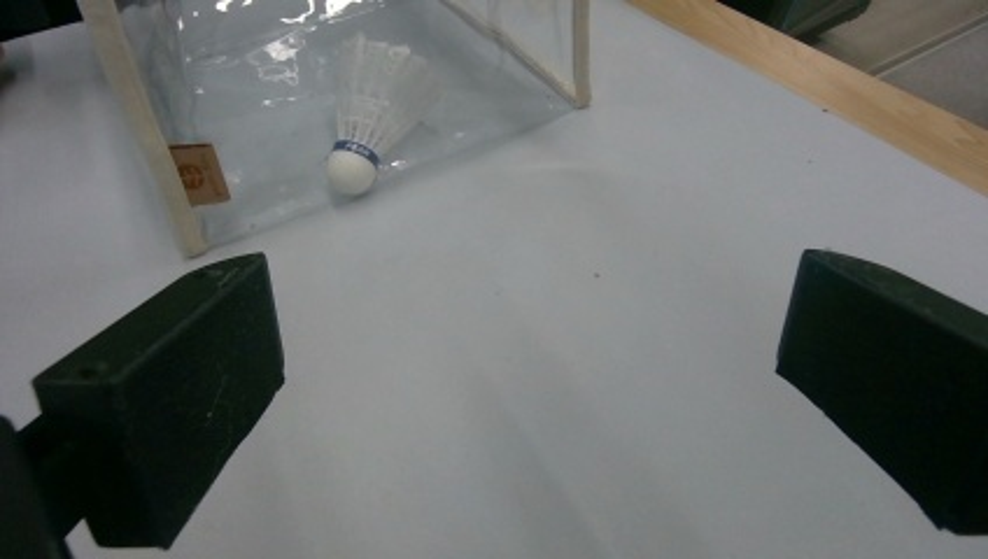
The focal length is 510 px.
- object width the small brown label near (196, 161): 18 mm.
- physical length of the small brown label near (196, 161): 29 mm.
- the white plastic shuttlecock near (390, 89) observed depth: 280 mm.
